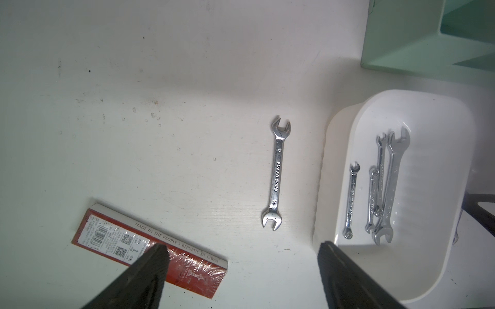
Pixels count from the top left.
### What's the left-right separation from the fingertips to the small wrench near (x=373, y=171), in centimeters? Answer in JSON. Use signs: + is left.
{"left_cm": -19.6}

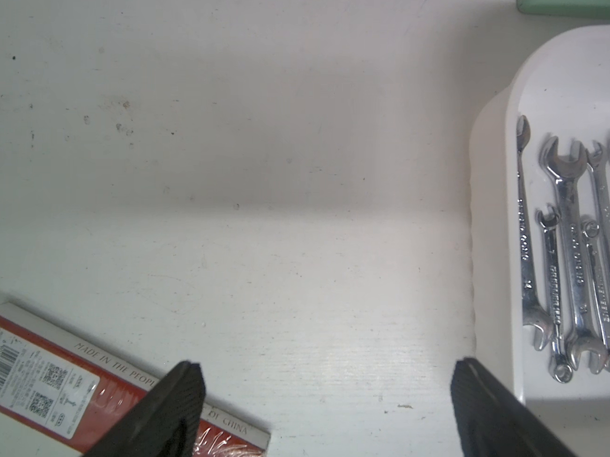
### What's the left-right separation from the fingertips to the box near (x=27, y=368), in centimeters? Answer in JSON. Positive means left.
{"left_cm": 18.3}

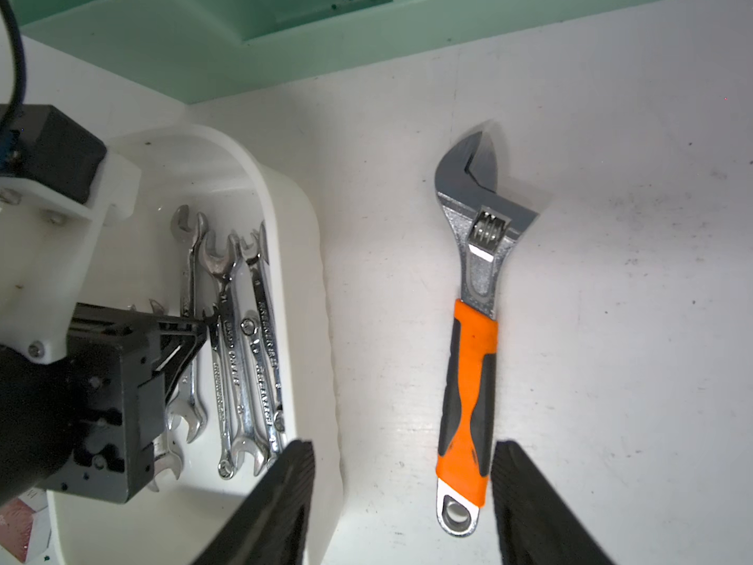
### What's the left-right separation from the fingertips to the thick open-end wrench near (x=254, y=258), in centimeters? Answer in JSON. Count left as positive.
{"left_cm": 9.0}

